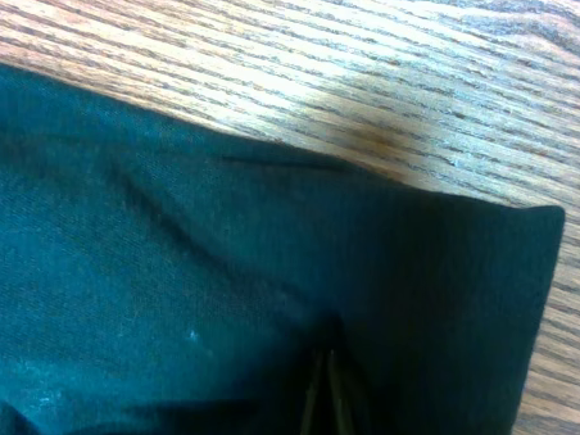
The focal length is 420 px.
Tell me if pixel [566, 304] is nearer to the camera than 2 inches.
no

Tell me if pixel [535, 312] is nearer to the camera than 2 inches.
no

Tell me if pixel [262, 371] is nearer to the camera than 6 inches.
yes

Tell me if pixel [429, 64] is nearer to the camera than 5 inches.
yes

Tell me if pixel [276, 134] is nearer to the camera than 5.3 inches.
yes

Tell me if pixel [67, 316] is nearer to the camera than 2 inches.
no

